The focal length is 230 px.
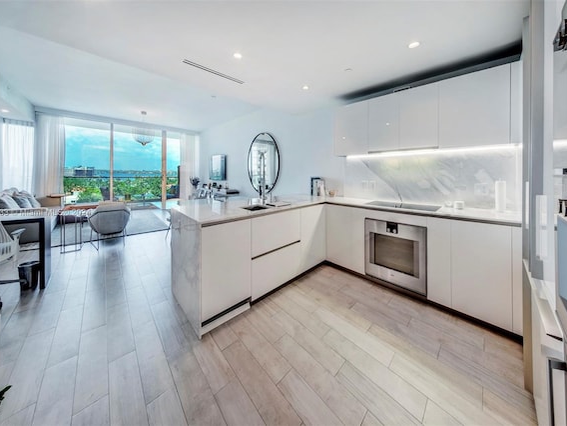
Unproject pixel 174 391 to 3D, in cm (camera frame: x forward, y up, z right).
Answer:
(133, -106, -65)

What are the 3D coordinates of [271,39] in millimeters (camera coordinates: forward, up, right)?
(1854, 1429, -102)

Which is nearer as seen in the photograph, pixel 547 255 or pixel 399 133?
pixel 547 255

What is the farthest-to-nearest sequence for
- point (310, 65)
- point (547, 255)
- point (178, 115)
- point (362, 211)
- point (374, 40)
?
1. point (178, 115)
2. point (362, 211)
3. point (310, 65)
4. point (374, 40)
5. point (547, 255)

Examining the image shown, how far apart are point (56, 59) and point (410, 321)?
5276 mm

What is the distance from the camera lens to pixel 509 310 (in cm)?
176

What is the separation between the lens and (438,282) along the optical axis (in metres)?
2.13

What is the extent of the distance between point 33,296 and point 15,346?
95 cm

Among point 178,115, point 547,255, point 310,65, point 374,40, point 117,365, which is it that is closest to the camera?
point 547,255

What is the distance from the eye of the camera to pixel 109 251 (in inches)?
150

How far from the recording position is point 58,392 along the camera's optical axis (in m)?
1.31

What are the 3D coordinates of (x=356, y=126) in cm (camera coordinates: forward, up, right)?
(292, 112, 95)

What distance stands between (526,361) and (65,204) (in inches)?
308

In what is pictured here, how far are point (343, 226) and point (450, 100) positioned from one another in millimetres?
1678

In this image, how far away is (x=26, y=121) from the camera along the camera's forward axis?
5.13m

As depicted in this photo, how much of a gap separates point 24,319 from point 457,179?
14.4 feet

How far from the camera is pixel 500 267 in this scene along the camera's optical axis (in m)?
1.78

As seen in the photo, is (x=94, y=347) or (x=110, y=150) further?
(x=110, y=150)

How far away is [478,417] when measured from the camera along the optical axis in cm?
120

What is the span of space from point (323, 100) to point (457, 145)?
1.80 meters

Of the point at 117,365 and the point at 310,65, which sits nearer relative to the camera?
the point at 117,365

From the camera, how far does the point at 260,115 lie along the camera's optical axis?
485cm

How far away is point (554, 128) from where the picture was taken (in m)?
0.79
